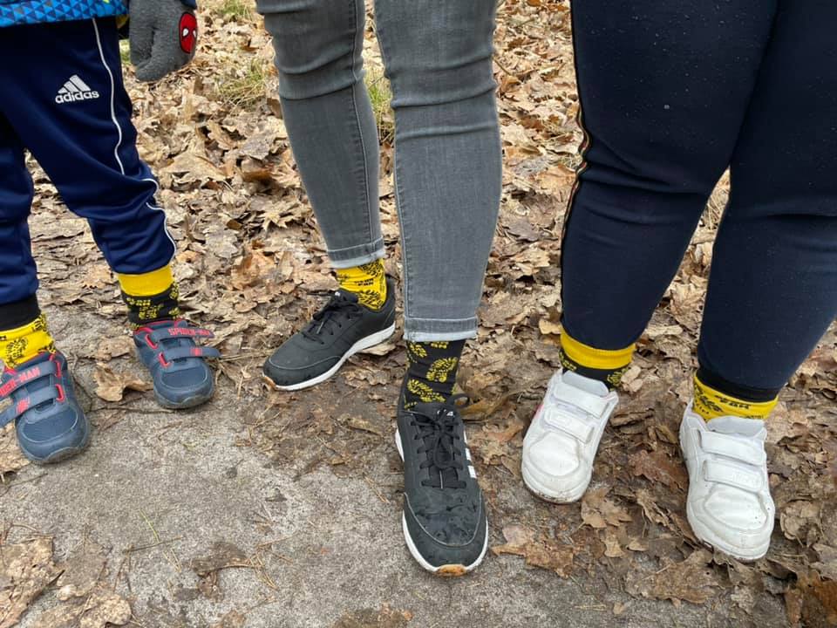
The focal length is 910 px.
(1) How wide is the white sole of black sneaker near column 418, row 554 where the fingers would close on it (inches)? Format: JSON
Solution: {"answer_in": 3.7}
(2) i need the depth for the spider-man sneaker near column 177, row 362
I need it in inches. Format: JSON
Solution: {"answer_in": 49.9}
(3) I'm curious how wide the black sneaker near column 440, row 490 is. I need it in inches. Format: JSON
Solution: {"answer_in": 3.5}
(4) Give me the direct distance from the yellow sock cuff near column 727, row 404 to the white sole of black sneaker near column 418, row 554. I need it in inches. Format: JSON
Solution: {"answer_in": 15.9}
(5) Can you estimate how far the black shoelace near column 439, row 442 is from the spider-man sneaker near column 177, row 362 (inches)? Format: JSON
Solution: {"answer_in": 16.0}
